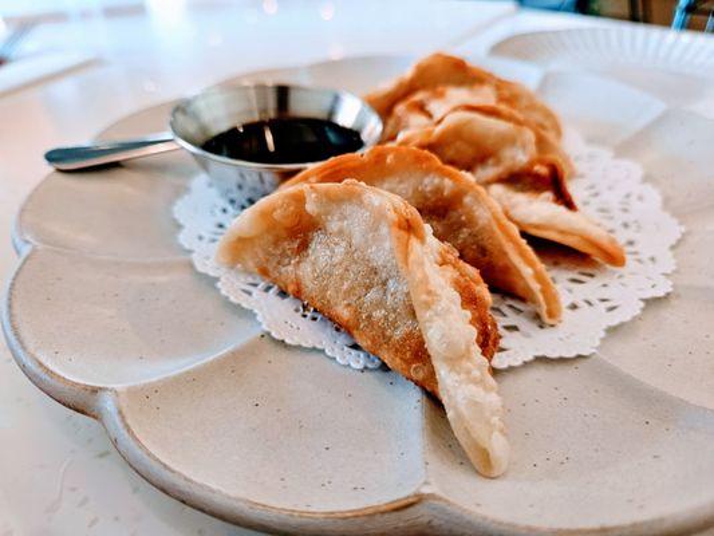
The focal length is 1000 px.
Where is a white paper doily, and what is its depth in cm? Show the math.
Position in the image: (512, 316)
Edge pixels: (202, 272), (673, 260)
Apparent size = √((673 - 202)² + (272 - 260)²) = 471 px
Physical size ≈ 13.4 cm
Distance from the camera = focal length · physical size / apparent size = 1000 · 13.4 / 471 = 28.5 cm
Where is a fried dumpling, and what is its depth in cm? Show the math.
Position in the image: (383, 294)
Edge pixels: (271, 194), (507, 441)
Apparent size = √((507 - 271)² + (441 - 194)²) = 342 px
Physical size ≈ 8.7 cm
Distance from the camera = focal length · physical size / apparent size = 1000 · 8.7 / 342 = 25.4 cm
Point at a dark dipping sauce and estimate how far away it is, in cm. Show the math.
Position in the image: (284, 141)
Edge pixels: (201, 145), (361, 138)
Apparent size = √((361 - 201)² + (145 - 138)²) = 160 px
Physical size ≈ 5.3 cm
Distance from the camera = focal length · physical size / apparent size = 1000 · 5.3 / 160 = 33.1 cm
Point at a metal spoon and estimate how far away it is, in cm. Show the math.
Position in the image: (109, 152)
Edge pixels: (47, 161), (176, 142)
Apparent size = √((176 - 47)² + (161 - 142)²) = 130 px
Physical size ≈ 4.3 cm
Distance from the camera = focal length · physical size / apparent size = 1000 · 4.3 / 130 = 33.1 cm
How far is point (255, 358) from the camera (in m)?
0.255
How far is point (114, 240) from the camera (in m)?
0.299
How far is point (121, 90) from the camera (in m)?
0.442
